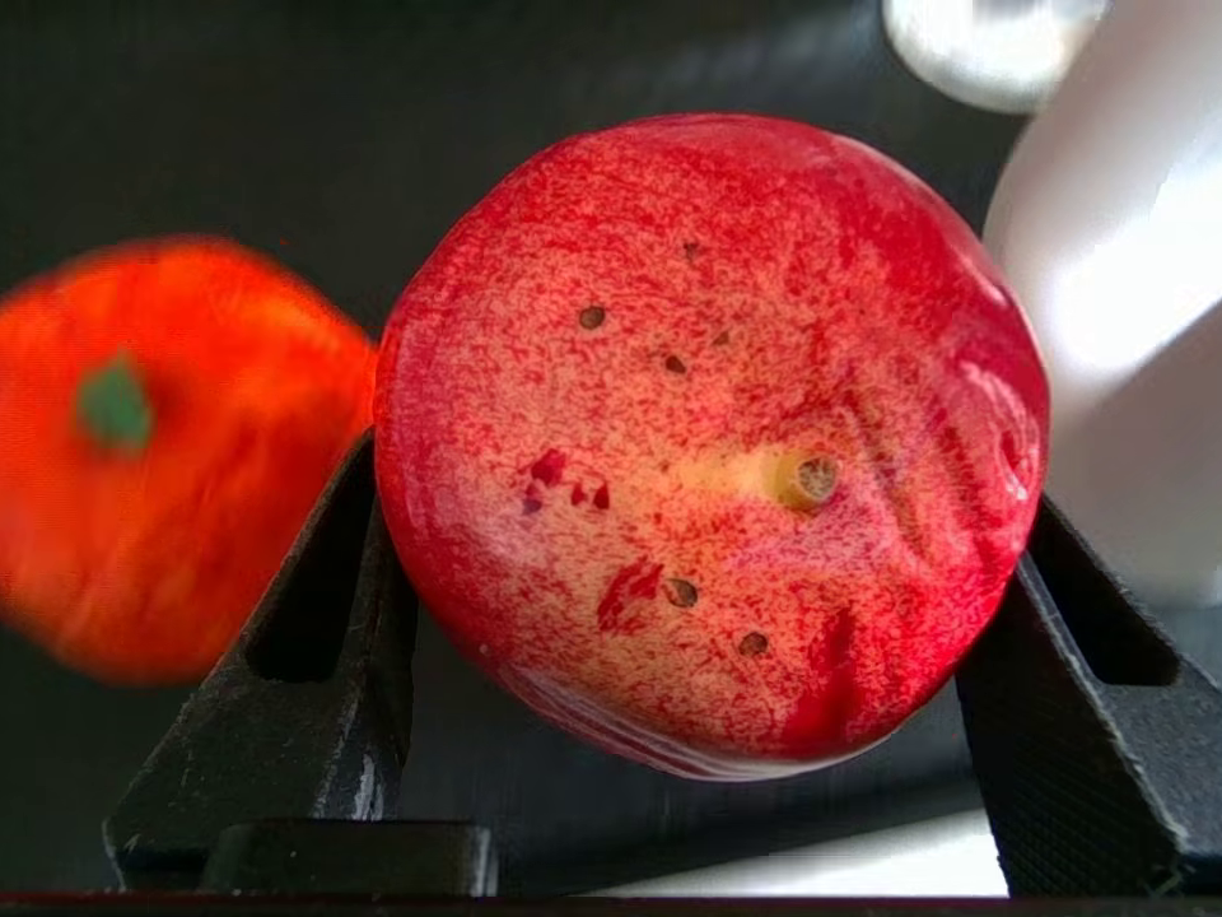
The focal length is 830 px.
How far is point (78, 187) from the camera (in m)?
0.210
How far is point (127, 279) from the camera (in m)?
0.148
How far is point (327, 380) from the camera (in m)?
0.150
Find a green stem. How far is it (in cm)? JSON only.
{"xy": [135, 445], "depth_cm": 14.0}
